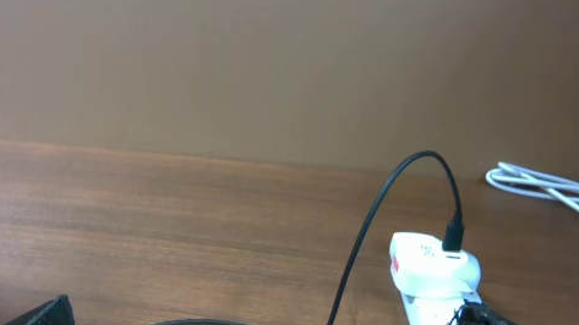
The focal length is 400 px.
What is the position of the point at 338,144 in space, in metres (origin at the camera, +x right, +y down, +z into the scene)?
(0.076, -0.027, 0.632)

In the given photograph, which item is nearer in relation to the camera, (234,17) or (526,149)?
(234,17)

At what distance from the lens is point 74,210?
1.507ft

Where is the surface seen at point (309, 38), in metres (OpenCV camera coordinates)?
(0.027, -0.174, 0.565)

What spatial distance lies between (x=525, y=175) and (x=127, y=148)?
623 mm

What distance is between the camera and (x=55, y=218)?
17.42 inches

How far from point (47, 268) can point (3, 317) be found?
63 mm

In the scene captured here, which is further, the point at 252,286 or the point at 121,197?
the point at 121,197

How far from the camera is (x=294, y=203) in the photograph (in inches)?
20.65

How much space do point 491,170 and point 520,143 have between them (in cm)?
5.7

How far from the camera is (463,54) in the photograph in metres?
0.57

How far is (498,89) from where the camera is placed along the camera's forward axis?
591mm

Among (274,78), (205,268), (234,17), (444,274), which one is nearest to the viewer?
(444,274)

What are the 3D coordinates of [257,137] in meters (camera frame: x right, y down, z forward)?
(-0.051, -0.039, 0.629)

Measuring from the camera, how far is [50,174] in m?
0.54

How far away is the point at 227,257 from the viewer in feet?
1.34

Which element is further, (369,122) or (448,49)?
(369,122)

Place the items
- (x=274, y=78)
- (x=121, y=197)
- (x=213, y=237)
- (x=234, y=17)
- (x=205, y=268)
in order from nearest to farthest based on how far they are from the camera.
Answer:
1. (x=205, y=268)
2. (x=213, y=237)
3. (x=121, y=197)
4. (x=234, y=17)
5. (x=274, y=78)

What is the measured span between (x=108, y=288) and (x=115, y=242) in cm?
7.3

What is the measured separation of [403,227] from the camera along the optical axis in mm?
494

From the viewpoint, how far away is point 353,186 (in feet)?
1.93

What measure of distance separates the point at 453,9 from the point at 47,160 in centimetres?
62.0

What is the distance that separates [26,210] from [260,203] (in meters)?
0.28
